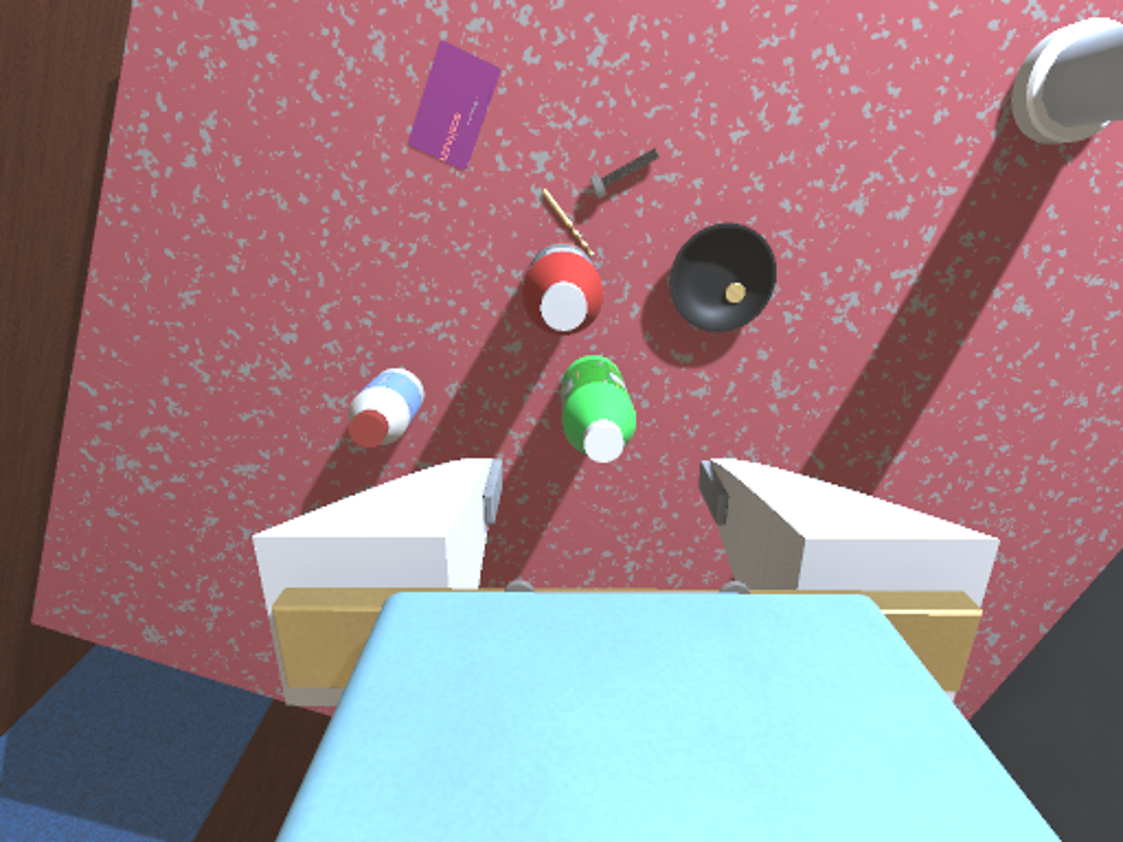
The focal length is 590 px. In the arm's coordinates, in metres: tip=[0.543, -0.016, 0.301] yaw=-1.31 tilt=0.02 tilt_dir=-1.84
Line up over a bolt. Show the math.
Bolt: pixel (621, 172)
Where the gripper would land: (574, 313)
Offset right in the image ≈ 0.045 m
Offset up in the image ≈ 0.092 m
Image right, in the arm's axes = (cos(yaw), sin(yaw)) = (cos(-1.31), sin(-1.31)) = (0.258, -0.966)
Image up, in the arm's axes = (-sin(yaw), cos(yaw)) = (0.966, 0.258)
Move = offset right * image right + offset up * image up = 0.045 * (0.258, -0.966) + 0.092 * (0.966, 0.258) = (0.100, -0.020) m
New position = tip + move = (0.543, -0.016) + (0.100, -0.020) = (0.643, -0.036) m
Distance to move = sqrt(0.100^2 + (-0.020)^2) = 0.102 m
Lined up already (within 0.02 m)? 0.102 >= 0.02, so no
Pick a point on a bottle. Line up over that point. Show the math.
Bottle: pixel (562, 297)
Where the gripper would land: (574, 313)
Offset right in the image ≈ -0.007 m
Offset up in the image ≈ 0.011 m
Image right, in the arm's axes = (cos(yaw), sin(yaw)) = (cos(-1.31), sin(-1.31)) = (0.258, -0.966)
Image up, in the arm's axes = (-sin(yaw), cos(yaw)) = (0.966, 0.258)
Move = offset right * image right + offset up * image up = -0.007 * (0.258, -0.966) + 0.011 * (0.966, 0.258) = (0.009, 0.010) m
New position = tip + move = (0.543, -0.016) + (0.009, 0.010) = (0.552, -0.006) m
Distance to move = sqrt(0.009^2 + 0.010^2) = 0.013 m
Lined up already (within 0.02 m)? 0.013 < 0.02, so yes
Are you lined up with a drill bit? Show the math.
Drill bit: pixel (566, 220)
Where the gripper would land: (574, 313)
Offset right in the image ≈ -0.001 m
Offset up in the image ≈ 0.053 m
Image right, in the arm's axes = (cos(yaw), sin(yaw)) = (cos(-1.31), sin(-1.31)) = (0.258, -0.966)
Image up, in the arm's axes = (-sin(yaw), cos(yaw)) = (0.966, 0.258)
Move = offset right * image right + offset up * image up = -0.001 * (0.258, -0.966) + 0.053 * (0.966, 0.258) = (0.051, 0.015) m
New position = tip + move = (0.543, -0.016) + (0.051, 0.015) = (0.594, -0.001) m
Distance to move = sqrt(0.051^2 + 0.015^2) = 0.053 m
Lined up (within 0.02 m)? 0.053 >= 0.02, so no
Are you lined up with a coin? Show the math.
Coin: pixel (735, 292)
Where the gripper would land: (574, 313)
Offset right in the image ≈ 0.156 m
Offset up in the image ≈ -0.012 m, ignoring height (the point only appears above the landing spot because of the viewpoint)
Image right, in the arm's axes = (cos(yaw), sin(yaw)) = (cos(-1.31), sin(-1.31)) = (0.258, -0.966)
Image up, in the arm's axes = (-sin(yaw), cos(yaw)) = (0.966, 0.258)
Move = offset right * image right + offset up * image up = 0.156 * (0.258, -0.966) + (-0.012) * (0.966, 0.258) = (0.029, -0.154) m
New position = tip + move = (0.543, -0.016) + (0.029, -0.154) = (0.572, -0.170) m
Distance to move = sqrt(0.029^2 + (-0.154)^2) = 0.157 m
Lined up (within 0.02 m)? 0.157 >= 0.02, so no
